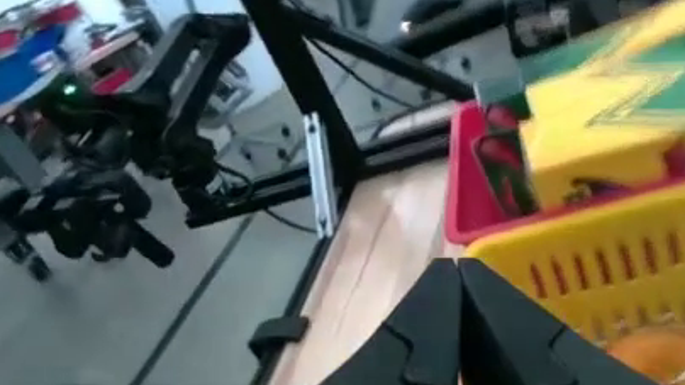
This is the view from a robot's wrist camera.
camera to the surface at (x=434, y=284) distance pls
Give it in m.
0.089m
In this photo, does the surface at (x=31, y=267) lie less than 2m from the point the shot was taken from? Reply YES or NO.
NO
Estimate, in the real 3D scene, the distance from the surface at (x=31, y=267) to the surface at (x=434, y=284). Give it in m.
4.147m
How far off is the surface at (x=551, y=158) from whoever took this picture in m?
0.165m
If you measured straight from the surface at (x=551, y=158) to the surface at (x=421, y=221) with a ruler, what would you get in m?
0.409m
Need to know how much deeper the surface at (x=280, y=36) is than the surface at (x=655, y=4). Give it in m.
0.265m
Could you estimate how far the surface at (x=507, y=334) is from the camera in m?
0.071m
